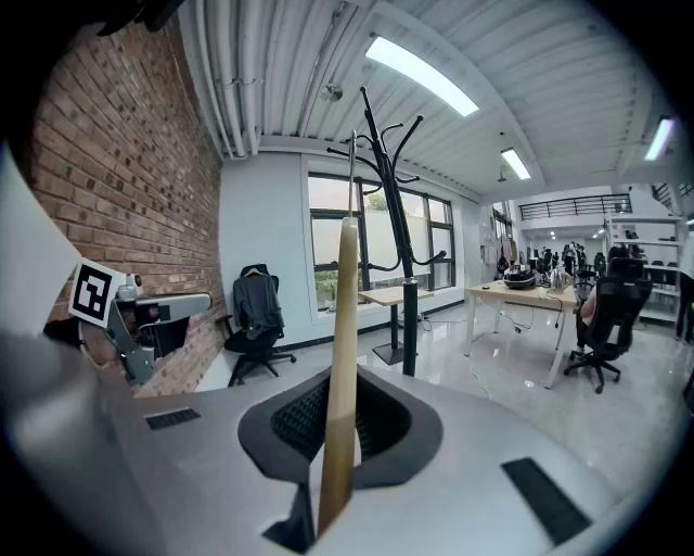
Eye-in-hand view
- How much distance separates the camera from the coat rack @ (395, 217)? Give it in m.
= 0.530
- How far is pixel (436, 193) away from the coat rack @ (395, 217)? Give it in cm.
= 388.8
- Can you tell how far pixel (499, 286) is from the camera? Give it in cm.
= 145.7
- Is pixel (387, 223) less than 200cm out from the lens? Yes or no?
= no
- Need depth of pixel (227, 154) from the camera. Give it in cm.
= 150.3
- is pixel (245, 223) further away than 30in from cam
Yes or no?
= yes
